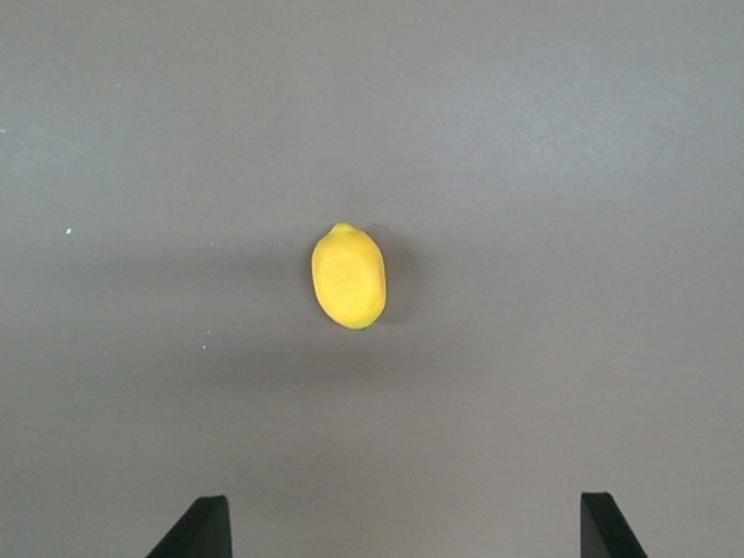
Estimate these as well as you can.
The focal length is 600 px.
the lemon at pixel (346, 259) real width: 6 cm
